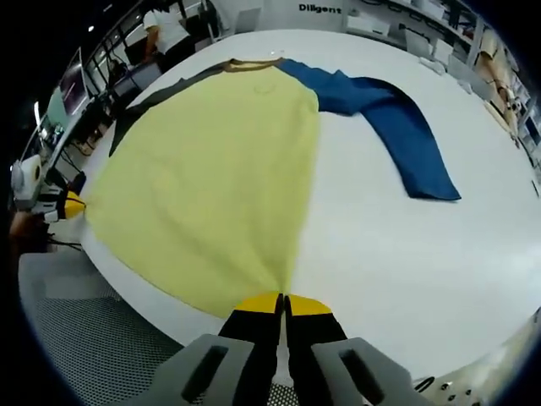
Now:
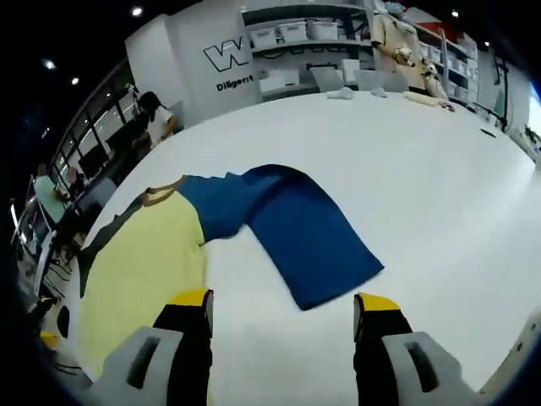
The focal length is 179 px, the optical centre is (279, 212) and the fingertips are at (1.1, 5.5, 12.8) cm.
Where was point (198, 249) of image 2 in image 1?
[315, 111]
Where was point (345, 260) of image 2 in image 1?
[437, 177]
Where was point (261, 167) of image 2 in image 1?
[373, 79]
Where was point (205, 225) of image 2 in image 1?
[320, 97]
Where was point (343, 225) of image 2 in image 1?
[436, 153]
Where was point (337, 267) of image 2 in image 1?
[433, 178]
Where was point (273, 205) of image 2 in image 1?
[384, 111]
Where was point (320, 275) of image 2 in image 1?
[423, 177]
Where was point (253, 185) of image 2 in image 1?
[365, 89]
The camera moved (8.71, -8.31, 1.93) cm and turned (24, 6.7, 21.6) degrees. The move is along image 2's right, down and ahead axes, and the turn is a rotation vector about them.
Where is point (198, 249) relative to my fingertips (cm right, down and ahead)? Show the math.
Match in image 1: (315, 111)
Lens distortion: too large to triangulate
Estimated depth ≈ 20.4 cm
Right of the camera ≈ -10.2 cm
Down from the camera ≈ 4.6 cm
From the fingertips = (right, down, depth) − fingertips = (-10.2, 4.6, 20.4) − (1.1, 5.5, 12.8) = (-11.3, -0.9, 7.6) cm
Between the fingers? no
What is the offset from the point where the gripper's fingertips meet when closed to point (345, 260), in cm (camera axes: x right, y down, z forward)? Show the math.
Match in image 1: (437, 177)
Lens distortion: too large to triangulate
Estimated depth ≈ 16.5 cm
Right of the camera ≈ 6.5 cm
Down from the camera ≈ 4.8 cm
From the fingertips = (right, down, depth) − fingertips = (6.5, 4.8, 16.5) − (1.1, 5.5, 12.8) = (5.4, -0.7, 3.7) cm
Between the fingers? no
